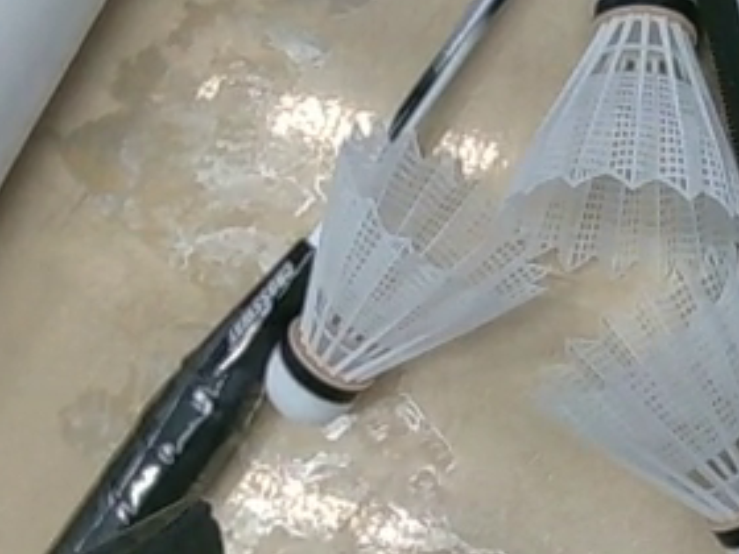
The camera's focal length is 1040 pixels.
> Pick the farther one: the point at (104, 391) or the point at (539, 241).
The point at (104, 391)
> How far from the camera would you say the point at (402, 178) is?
26.7 cm
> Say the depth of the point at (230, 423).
29.7 cm
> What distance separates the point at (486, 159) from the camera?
29.1 cm
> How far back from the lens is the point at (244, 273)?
31.6 cm
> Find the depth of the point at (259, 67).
31.8 cm
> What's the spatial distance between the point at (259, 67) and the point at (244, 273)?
6.0 cm
